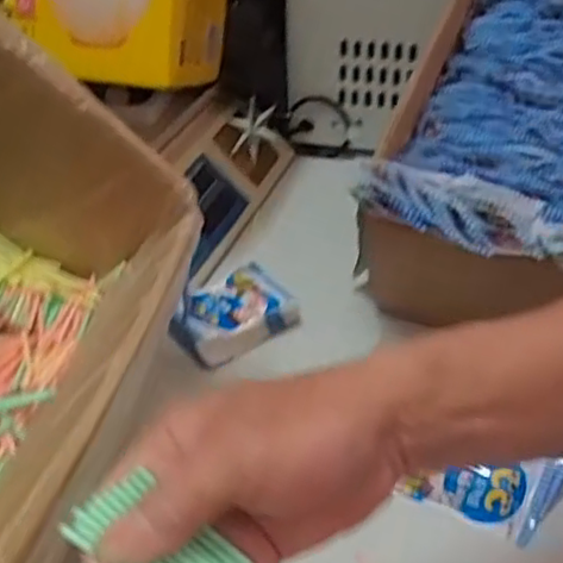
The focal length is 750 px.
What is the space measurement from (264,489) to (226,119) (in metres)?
0.625

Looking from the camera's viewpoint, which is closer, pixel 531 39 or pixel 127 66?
pixel 127 66

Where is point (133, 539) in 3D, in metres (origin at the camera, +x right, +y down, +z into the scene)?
(-0.053, 0.092, 0.261)

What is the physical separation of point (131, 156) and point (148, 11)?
0.603ft

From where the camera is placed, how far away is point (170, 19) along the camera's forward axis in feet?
2.035

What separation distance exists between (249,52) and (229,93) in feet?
0.240

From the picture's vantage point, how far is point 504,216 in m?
0.539

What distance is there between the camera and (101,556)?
0.260 meters

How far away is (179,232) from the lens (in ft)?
1.536

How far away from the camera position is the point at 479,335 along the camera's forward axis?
32.8 cm

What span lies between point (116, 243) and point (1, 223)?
0.091 meters

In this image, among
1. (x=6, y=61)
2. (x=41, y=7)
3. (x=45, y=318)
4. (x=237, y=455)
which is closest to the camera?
(x=237, y=455)

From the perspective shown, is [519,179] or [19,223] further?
[519,179]

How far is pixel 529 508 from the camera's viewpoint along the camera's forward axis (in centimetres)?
51.1

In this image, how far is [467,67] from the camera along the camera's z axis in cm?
74.0

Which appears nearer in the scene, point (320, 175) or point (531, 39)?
point (531, 39)

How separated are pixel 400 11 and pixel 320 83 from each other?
0.120 meters

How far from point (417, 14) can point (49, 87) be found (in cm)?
50.6

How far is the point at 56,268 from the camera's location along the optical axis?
546 millimetres

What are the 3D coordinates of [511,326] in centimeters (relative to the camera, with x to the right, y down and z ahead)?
(10.0, 2.0, 33.3)

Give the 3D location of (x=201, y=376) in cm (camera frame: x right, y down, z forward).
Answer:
(-6.8, 8.1, 62.6)

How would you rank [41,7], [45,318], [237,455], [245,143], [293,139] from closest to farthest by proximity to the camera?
[237,455] → [45,318] → [41,7] → [245,143] → [293,139]

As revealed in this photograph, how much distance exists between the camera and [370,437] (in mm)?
285
